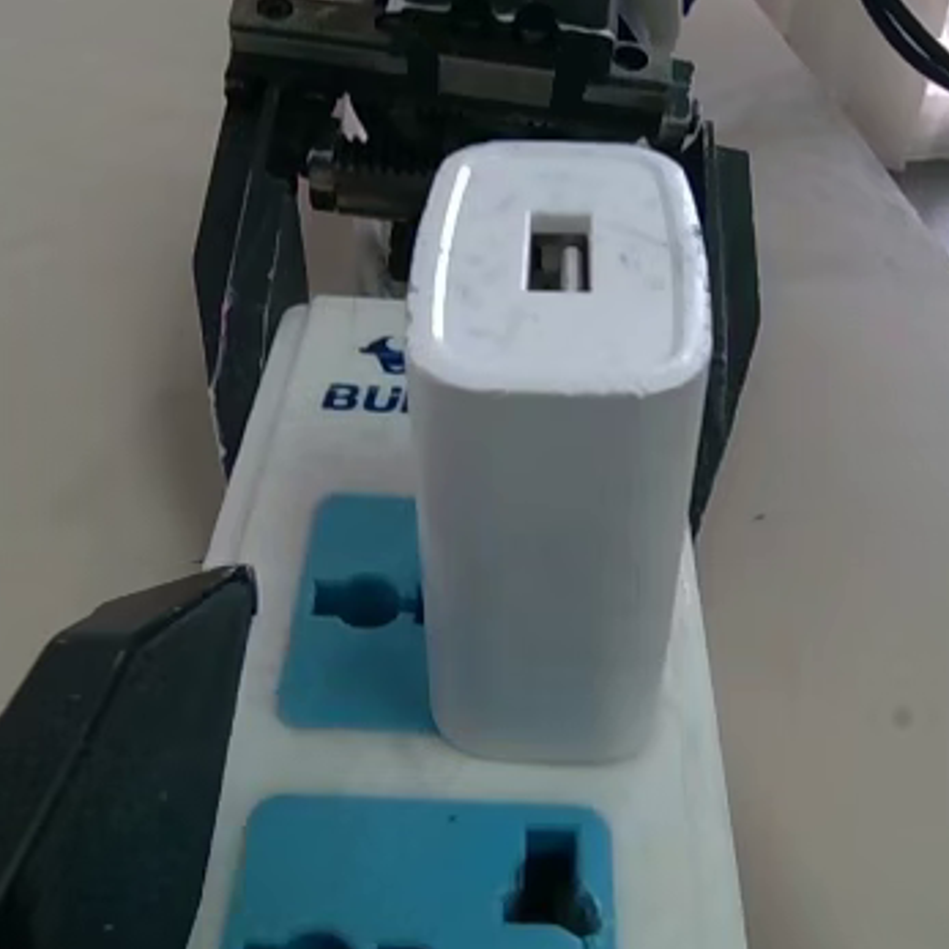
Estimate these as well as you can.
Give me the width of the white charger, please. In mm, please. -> ~24 mm.
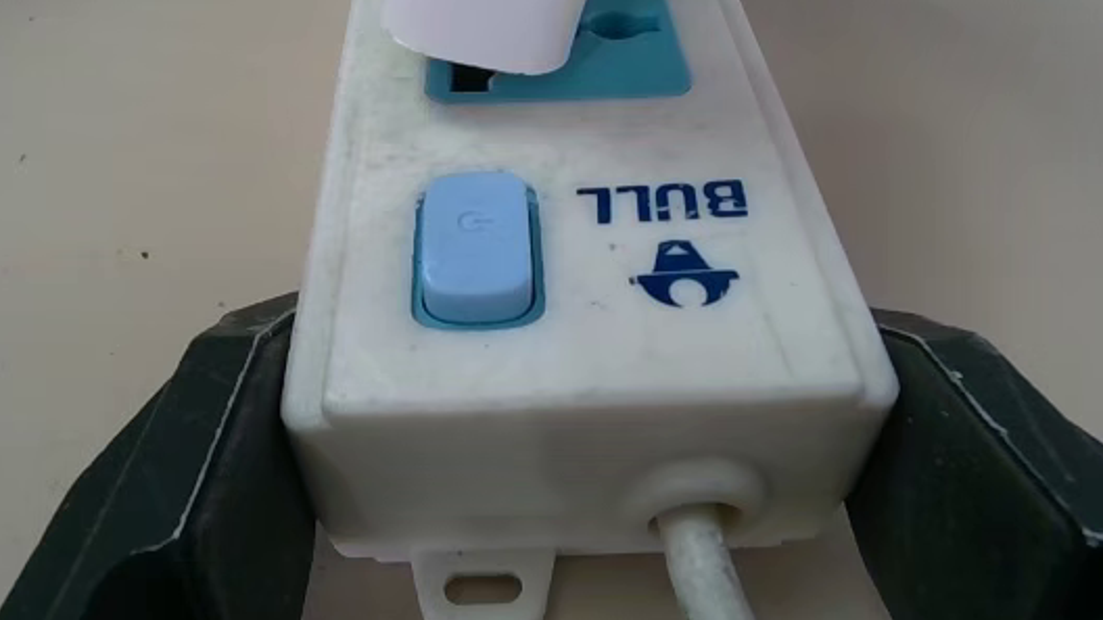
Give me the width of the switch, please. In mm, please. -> ~11 mm.
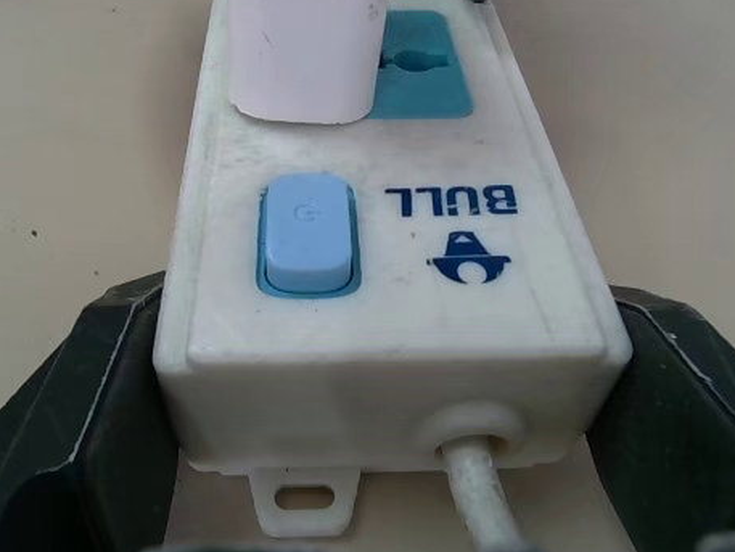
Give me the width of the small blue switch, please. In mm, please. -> ~12 mm.
